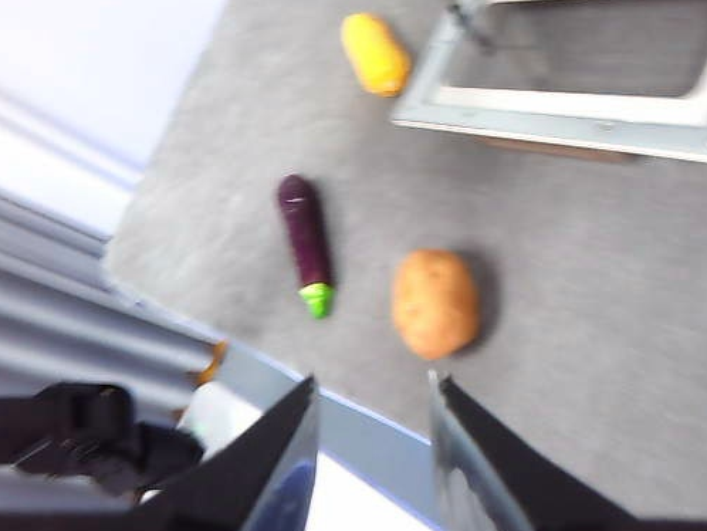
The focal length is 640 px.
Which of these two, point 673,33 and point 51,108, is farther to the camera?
point 51,108

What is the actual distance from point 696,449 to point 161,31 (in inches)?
59.02

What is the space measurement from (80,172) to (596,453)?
1425mm

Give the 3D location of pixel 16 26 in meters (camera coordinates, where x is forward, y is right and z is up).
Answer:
(1.359, -0.693, 0.493)

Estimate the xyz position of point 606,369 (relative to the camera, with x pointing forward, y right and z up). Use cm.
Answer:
(42.2, 17.0, -7.0)

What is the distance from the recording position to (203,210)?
82.9 cm

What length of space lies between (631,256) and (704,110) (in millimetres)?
106

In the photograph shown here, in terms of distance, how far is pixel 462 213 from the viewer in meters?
0.555

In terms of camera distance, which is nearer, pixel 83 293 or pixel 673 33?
pixel 673 33

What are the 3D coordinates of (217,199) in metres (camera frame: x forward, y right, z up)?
(0.819, -0.171, 0.084)

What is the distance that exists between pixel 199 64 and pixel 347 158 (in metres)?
0.427

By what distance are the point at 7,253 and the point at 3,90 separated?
389mm

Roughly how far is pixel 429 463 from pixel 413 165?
279 millimetres

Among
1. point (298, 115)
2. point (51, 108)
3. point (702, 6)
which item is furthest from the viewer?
point (51, 108)

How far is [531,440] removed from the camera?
439 millimetres

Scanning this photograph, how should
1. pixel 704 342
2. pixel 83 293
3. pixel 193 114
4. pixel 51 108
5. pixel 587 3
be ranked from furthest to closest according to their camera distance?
pixel 83 293 > pixel 51 108 > pixel 193 114 > pixel 587 3 > pixel 704 342

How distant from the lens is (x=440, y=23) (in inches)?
26.21

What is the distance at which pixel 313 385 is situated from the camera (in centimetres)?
12.1

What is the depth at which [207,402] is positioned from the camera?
0.685m

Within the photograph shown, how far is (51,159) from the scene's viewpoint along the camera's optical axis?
1496mm

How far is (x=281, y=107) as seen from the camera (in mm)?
802

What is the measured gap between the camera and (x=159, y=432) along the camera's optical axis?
0.621m
